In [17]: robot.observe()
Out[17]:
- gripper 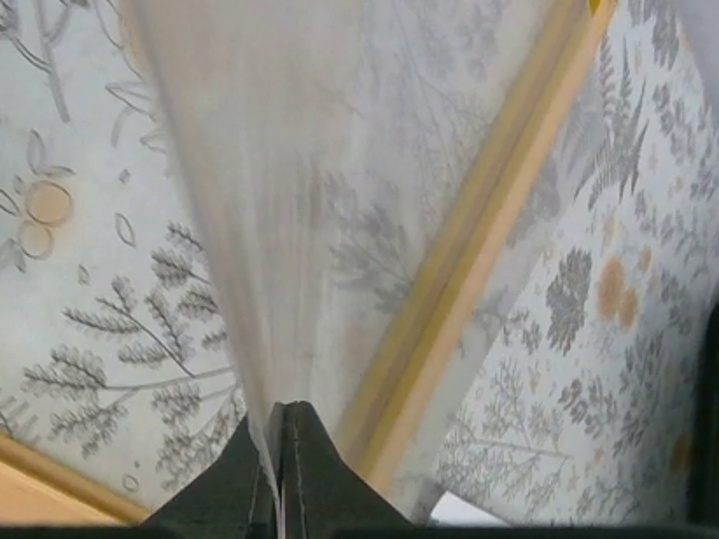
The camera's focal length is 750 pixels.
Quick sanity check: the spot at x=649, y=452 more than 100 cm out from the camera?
no
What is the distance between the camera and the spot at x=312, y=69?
25.8 cm
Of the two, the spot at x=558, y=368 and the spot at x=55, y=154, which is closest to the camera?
the spot at x=55, y=154
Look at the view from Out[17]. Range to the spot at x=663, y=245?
55.6 cm
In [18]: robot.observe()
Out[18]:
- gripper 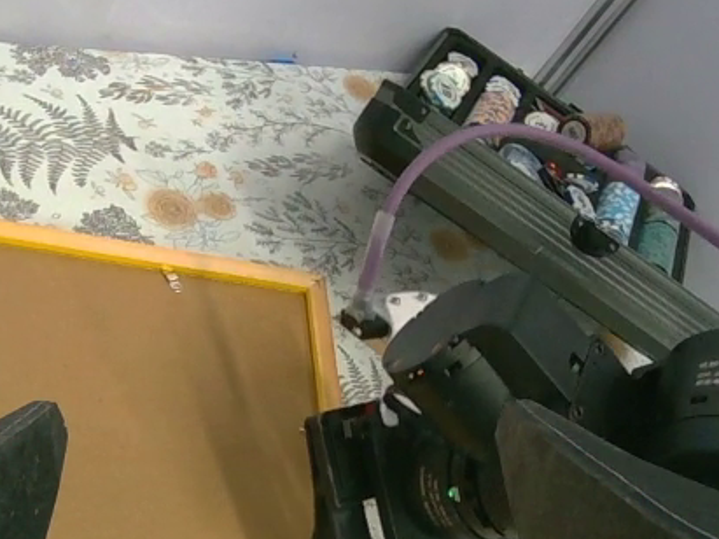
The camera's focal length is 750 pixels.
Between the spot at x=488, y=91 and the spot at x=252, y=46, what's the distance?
24.6 cm
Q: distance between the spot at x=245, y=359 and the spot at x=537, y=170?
35.5 cm
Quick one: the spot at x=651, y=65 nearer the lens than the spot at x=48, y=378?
no
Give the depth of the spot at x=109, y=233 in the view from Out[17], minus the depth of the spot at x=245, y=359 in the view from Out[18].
-32.8 cm
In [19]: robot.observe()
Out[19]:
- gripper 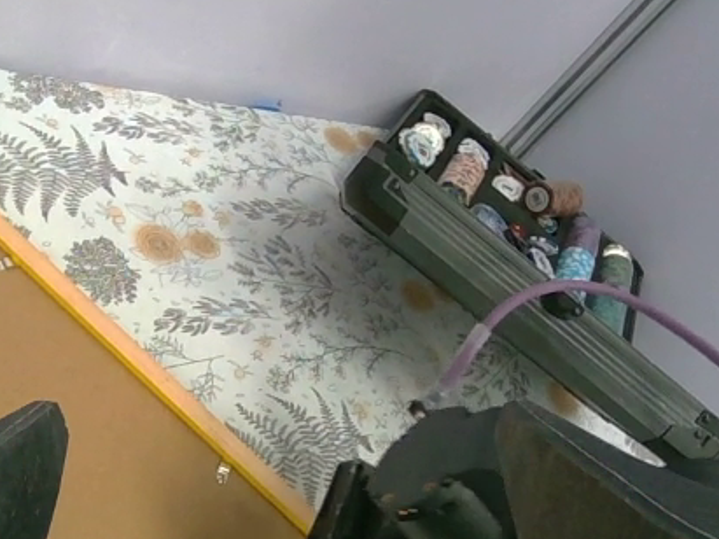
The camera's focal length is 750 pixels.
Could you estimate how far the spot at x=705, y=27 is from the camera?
85.4 cm
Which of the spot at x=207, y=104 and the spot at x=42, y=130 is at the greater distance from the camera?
the spot at x=207, y=104
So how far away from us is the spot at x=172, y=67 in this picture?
70.2 cm
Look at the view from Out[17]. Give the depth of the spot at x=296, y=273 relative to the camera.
26.5 cm
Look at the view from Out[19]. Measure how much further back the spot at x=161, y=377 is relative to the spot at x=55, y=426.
38.4 cm
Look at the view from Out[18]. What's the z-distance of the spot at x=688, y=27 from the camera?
85.0 cm
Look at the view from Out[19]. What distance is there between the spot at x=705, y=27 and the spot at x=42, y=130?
69.3 cm
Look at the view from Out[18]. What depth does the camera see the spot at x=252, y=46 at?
74.1 cm
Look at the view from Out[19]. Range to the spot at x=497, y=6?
81.0 cm
